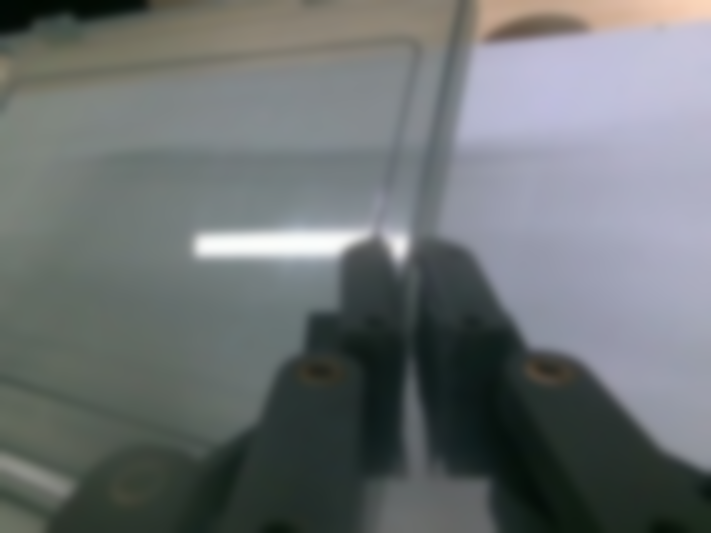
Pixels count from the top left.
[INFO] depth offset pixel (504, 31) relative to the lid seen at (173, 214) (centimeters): 7.8
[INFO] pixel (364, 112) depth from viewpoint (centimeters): 14.4
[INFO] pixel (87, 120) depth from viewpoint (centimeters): 19.5
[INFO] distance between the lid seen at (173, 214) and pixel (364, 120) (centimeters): 6.6
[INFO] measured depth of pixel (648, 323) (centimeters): 13.2
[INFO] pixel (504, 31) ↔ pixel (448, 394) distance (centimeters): 21.4
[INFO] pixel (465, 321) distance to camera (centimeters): 7.8
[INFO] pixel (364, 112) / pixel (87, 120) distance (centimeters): 11.1
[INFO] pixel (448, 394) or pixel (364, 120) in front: pixel (448, 394)
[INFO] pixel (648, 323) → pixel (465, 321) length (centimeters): 7.7
